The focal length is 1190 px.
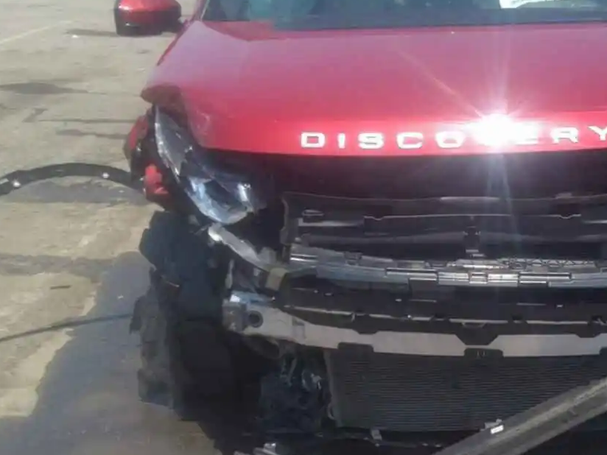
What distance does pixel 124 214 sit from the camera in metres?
7.39

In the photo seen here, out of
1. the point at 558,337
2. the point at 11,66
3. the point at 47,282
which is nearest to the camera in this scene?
the point at 558,337

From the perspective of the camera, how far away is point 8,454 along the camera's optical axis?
4330mm

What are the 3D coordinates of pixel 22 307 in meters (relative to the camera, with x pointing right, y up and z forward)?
(-1.32, -0.38, 5.79)

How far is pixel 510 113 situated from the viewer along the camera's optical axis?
307 cm

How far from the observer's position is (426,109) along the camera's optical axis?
3.12 metres

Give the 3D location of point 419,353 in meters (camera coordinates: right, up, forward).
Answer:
(0.29, -0.32, 2.99)

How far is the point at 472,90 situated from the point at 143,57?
11.7 metres

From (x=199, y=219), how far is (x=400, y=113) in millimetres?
636

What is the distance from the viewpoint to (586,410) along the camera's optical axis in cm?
298

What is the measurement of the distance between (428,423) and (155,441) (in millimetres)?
1368

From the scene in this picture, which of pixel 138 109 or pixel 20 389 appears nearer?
pixel 20 389

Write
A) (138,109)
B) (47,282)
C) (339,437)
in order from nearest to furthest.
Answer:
1. (339,437)
2. (47,282)
3. (138,109)

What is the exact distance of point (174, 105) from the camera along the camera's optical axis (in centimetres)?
349

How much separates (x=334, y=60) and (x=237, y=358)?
94 cm

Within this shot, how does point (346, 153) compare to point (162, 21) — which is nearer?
point (346, 153)

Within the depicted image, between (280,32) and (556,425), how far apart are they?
173 cm

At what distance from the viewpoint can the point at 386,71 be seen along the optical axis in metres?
3.37

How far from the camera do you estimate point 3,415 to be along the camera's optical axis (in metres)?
4.64

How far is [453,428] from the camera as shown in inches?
131

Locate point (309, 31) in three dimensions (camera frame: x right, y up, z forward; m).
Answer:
(0.02, 0.65, 4.01)

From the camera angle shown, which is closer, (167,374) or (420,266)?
(420,266)

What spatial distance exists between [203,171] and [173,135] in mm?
259
